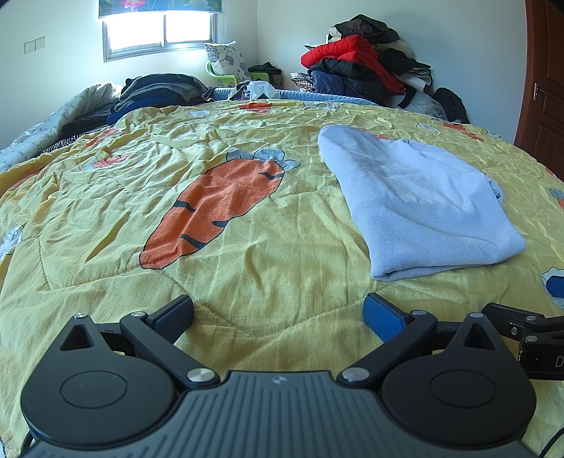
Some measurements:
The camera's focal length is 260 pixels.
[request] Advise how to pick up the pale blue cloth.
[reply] Pinch a loose edge and lift gently.
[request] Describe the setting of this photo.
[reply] It is an indoor room, seemingly a bedroom, with a large quilted cover spread out and piles of clothes at the back.
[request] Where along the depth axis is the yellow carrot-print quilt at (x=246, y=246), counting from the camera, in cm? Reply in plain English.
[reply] The z-distance from the camera to the yellow carrot-print quilt at (x=246, y=246) is 18.7 centimetres.
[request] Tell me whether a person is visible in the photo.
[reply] No, nobody is visible.
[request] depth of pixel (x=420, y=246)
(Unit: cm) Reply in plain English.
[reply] Pixel (x=420, y=246) has a depth from the camera of 15.6 centimetres.
